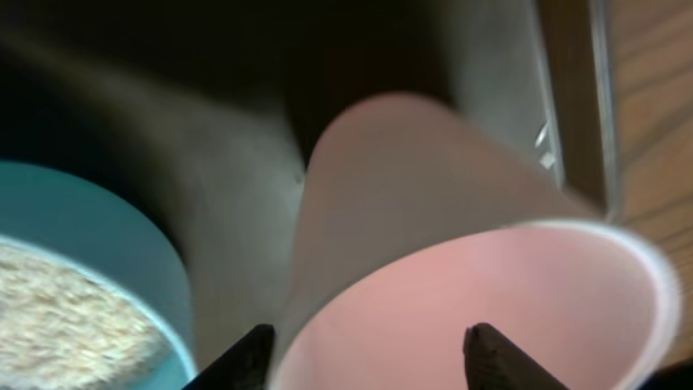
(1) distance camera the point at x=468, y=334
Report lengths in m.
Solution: about 0.086m
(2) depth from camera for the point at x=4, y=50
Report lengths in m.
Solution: about 0.115m
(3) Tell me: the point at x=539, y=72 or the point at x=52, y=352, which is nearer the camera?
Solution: the point at x=539, y=72
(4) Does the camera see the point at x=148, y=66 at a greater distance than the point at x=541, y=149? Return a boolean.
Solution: false
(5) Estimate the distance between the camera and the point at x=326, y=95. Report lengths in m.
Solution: about 0.131m
